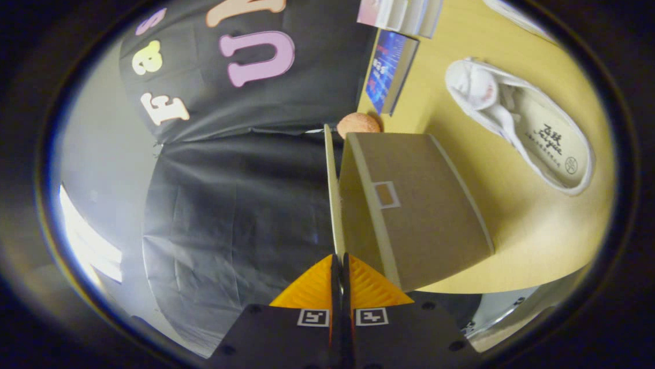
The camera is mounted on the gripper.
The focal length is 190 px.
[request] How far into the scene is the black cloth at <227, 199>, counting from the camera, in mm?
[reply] 790
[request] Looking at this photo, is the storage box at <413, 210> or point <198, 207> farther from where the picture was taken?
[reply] point <198, 207>
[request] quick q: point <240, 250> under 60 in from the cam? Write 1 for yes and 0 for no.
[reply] 1
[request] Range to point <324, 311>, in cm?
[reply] 6.6
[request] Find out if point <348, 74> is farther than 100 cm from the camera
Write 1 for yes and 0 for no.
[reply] 0
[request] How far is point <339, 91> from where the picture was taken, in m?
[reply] 0.800
